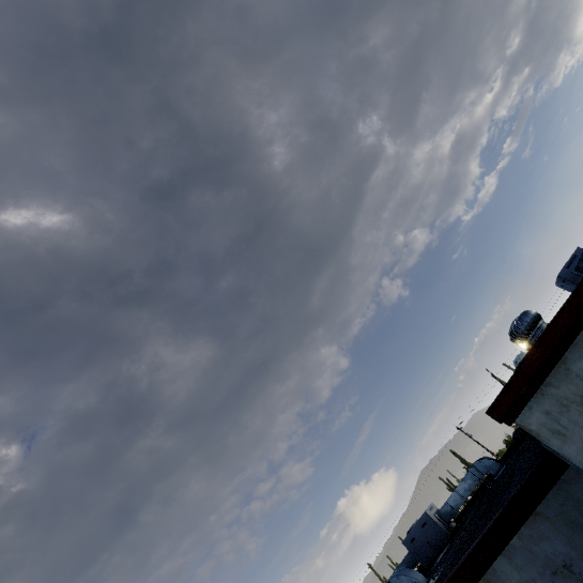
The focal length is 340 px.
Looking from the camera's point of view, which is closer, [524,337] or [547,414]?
[547,414]

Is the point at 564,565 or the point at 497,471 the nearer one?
the point at 564,565

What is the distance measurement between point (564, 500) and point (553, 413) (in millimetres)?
2012

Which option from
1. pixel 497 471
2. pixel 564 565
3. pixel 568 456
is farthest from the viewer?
pixel 497 471

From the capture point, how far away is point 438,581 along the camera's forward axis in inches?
287

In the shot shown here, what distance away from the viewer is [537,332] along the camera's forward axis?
553cm

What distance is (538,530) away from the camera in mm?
4535

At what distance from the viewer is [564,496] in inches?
176

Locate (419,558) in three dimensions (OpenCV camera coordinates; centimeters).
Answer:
(415, 862, 1079)

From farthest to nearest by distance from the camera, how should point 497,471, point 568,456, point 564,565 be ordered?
point 497,471, point 564,565, point 568,456

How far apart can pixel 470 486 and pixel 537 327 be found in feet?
25.6

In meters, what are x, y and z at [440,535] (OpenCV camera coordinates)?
(4.73, 7.74, 10.62)

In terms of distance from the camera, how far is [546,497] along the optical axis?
456 centimetres

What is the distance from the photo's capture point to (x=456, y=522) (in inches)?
466

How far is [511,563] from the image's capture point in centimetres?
462

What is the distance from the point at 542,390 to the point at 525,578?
300 centimetres

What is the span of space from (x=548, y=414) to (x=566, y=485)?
1899mm

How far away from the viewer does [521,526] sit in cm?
460

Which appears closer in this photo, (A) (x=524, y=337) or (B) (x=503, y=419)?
(B) (x=503, y=419)

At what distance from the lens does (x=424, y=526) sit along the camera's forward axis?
35.8 ft

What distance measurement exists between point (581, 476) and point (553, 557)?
44.5 inches

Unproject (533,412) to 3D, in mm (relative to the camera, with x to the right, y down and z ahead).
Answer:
(2590, 1299, 3590)

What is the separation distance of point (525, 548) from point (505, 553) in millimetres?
284
